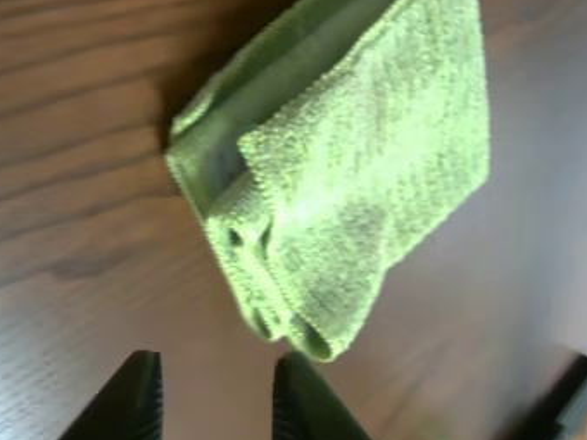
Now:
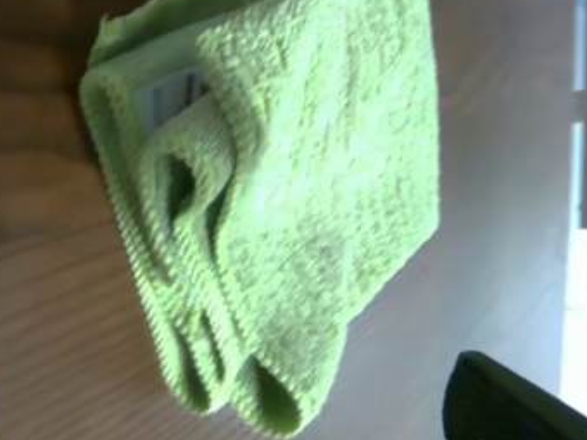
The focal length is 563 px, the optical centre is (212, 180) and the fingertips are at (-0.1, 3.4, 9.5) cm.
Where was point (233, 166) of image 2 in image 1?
[272, 212]
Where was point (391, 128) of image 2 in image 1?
[428, 125]
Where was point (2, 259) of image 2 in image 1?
[128, 268]
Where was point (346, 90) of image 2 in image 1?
[374, 122]
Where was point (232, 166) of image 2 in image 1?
[269, 218]
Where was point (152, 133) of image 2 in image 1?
[215, 198]
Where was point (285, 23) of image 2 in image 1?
[306, 123]
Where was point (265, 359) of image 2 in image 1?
[306, 317]
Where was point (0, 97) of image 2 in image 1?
[115, 172]
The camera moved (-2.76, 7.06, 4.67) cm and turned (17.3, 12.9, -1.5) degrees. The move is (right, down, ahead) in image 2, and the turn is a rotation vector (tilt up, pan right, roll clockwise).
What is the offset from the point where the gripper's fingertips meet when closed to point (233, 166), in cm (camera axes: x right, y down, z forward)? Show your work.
Match in image 1: (272, 212)
Lens distortion: small
Corrected for the turn = (272, 212) rotated by (-17.3, -12.9, 1.5) degrees = (140, 392)
Shift in y = 392 - 166 = 226 px
Pixels from centre = 392 - 180 = 212 px
Depth = (focal length * move down - pixels from centre * move ahead) / shift = (563 * 7.06 - 212 * 4.67) / 226 = (3974.78 - 990.04) / 226 = 2984.74 / 226 = 13.2 cm
Right of the camera = (x - centre x) * depth / focal length = (233 - 212) * 13.2 / 563 = 0.5 cm
Down from the camera = (y - centre y) * depth / focal length = (166 - 180) * 13.2 / 563 = -0.3 cm
From the fingertips = (right, down, depth) - fingertips = (0.5, -0.3, 13.2) - (-0.1, 3.4, 9.5) = (0.6, -3.7, 3.7) cm
Between the fingers? no
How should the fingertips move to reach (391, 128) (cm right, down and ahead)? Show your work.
Match in image 1: (428, 125)
Lens distortion: small
Corrected for the turn = (428, 125) rotated by (-17.3, -12.9, 1.5) degrees = (293, 300)
Shift in y = 300 - 128 = 172 px
Pixels from centre = 300 - 180 = 120 px
Depth = (focal length * move down - pixels from centre * move ahead) / shift = (563 * 7.06 - 120 * 4.67) / 172 = (3974.78 - 560.4) / 172 = 3414.38 / 172 = 19.9 cm
Right of the camera = (x - centre x) * depth / focal length = (391 - 212) * 19.9 / 563 = 6.3 cm
Down from the camera = (y - centre y) * depth / focal length = (128 - 180) * 19.9 / 563 = -1.8 cm
From the fingertips = (right, down, depth) - fingertips = (6.3, -1.8, 19.9) - (-0.1, 3.4, 9.5) = (6.4, -5.2, 10.4) cm
Between the fingers? no
